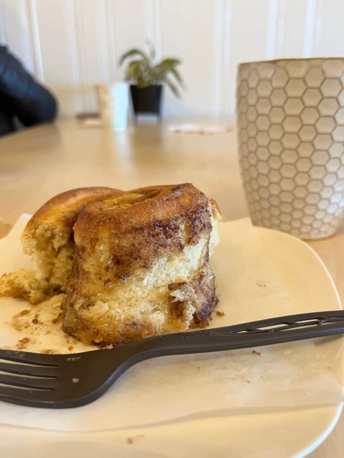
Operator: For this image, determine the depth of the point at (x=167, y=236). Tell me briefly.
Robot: It's about 56.7 centimetres away.
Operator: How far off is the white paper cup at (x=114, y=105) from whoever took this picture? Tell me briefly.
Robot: Estimated at 119.8 centimetres.
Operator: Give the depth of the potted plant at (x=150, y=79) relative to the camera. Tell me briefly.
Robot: That's 132.9 centimetres.
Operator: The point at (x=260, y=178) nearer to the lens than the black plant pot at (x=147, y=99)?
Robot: Yep.
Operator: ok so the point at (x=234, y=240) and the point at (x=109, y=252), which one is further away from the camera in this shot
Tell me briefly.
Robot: The point at (x=234, y=240) lies farther out.
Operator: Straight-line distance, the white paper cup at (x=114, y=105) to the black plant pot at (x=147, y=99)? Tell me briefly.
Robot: Roughly 16.1 centimetres.
